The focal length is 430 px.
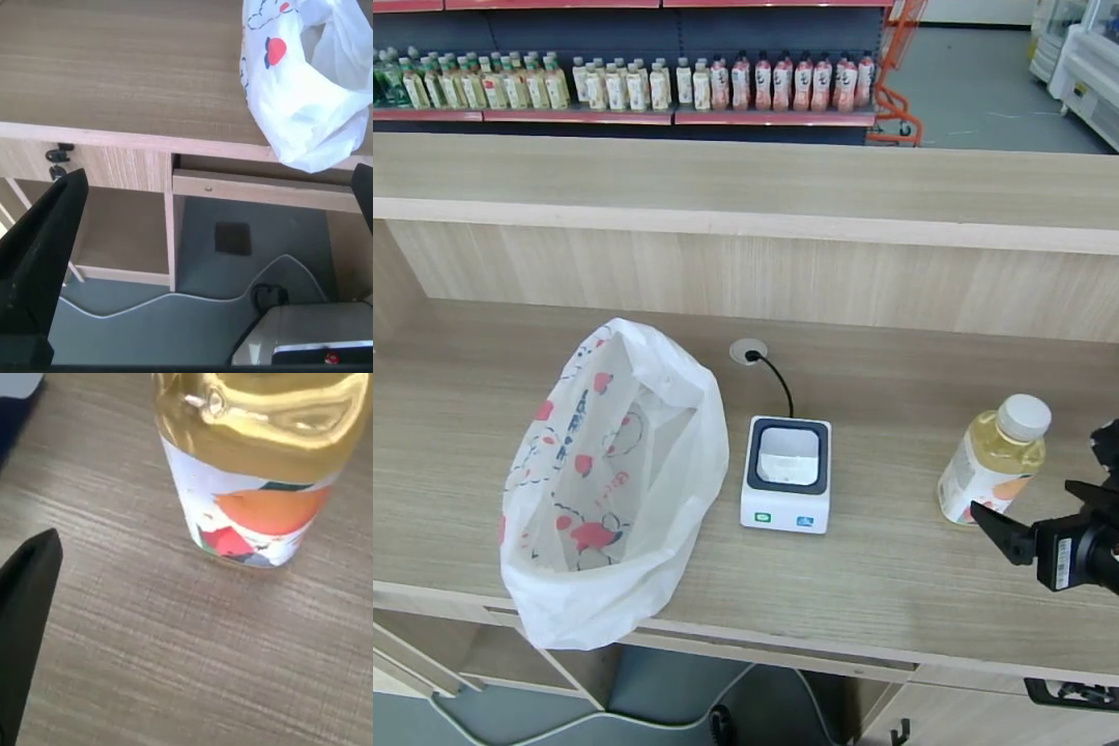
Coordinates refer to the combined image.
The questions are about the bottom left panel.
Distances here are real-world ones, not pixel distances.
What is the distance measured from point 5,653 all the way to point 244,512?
0.310 ft

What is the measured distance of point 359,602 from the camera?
235 millimetres

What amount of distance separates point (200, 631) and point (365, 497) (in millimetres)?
128

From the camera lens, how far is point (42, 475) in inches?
10.75

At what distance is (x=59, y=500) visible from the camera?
26.7 centimetres

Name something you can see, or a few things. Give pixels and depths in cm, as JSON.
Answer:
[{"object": "bottle", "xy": [267, 447], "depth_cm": 11.4}]

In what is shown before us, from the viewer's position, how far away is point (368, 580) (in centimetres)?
23.9

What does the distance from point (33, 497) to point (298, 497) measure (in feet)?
0.618

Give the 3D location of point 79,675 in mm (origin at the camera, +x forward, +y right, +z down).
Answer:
(233, -58, 64)

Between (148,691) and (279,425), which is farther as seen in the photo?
(148,691)

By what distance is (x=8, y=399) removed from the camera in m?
0.253

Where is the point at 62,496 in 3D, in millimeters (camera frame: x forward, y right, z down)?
(268, -77, -39)

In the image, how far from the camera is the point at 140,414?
28.5 cm

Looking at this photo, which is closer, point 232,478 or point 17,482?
point 232,478

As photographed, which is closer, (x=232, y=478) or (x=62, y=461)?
(x=232, y=478)

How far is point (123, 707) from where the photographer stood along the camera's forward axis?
227 millimetres

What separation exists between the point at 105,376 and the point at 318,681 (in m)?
0.241

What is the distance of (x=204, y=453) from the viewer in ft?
0.402
